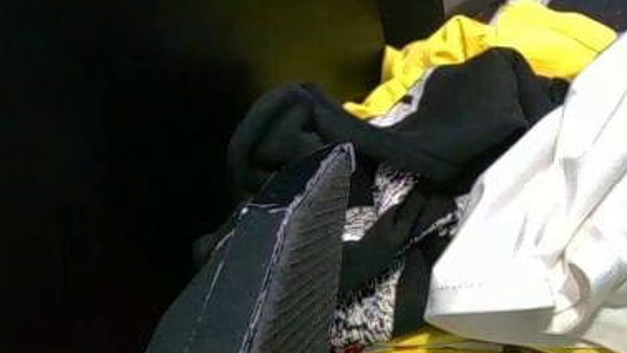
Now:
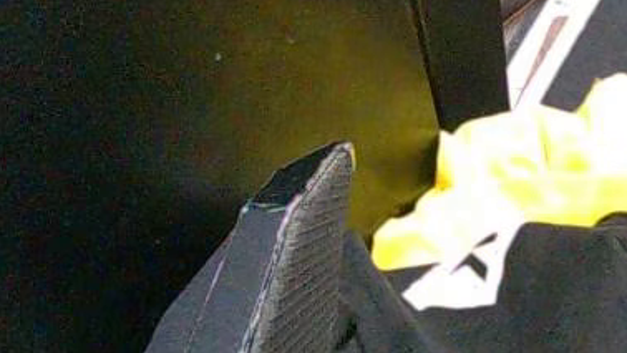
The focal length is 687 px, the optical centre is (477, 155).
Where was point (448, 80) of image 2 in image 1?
[395, 15]
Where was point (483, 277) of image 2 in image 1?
[409, 103]
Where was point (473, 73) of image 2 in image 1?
[416, 15]
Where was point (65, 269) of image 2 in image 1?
[127, 38]
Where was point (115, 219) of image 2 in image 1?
[159, 15]
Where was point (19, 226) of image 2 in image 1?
out of view
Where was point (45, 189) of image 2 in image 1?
out of view
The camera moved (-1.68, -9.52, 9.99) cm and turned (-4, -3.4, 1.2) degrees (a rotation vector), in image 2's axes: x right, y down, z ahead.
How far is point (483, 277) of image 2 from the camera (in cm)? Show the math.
In image 1: (409, 103)
Lens distortion: small
Corrected for the turn = (409, 103) rotated by (4, 3.4, -1.2) degrees = (448, 56)
Disparity in y = 56 − 277 = -221 px
Pixels from centre = 56 − 155 = -99 px
Depth = (focal length × move down − pixels from centre × move ahead) / disparity = (687 × (-9.52) − (-99) × 9.99) / (-221) = (-6540.24 − (-989.01)) / (-221) = -5551.23 / (-221) = 25.1 cm
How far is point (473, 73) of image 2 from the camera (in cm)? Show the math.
In image 1: (416, 15)
Lens distortion: small
Corrected for the turn = (416, 15) rotated by (4, 3.4, -1.2) degrees = (453, -34)
Disparity in y = -34 − 73 = -107 px
Pixels from centre = -34 − 155 = -189 px
Depth = (focal length × move down − pixels from centre × move ahead) / disparity = (687 × (-9.52) − (-189) × 9.99) / (-107) = (-6540.24 − (-1888.11)) / (-107) = -4652.13 / (-107) = 43.5 cm
